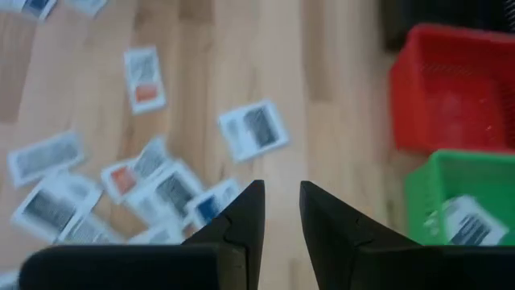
**Question:** To grasp the white printed packet at column 254, row 134, what opening width is needed (millimetres)?
**Answer:** approx. 56 mm

**Question:** Find the real distance, not the image one, between the red bin at column 453, row 71 and the green bin at column 459, row 173. I need it in millimetres.
**Answer:** approx. 116 mm

**Question:** Which one's further back, the green bin at column 459, row 173 or the red bin at column 453, row 71?
**Answer:** the red bin

**Question:** What's the depth to the white printed packet at column 254, row 134 (millimetres)?
**Answer:** approx. 251 mm

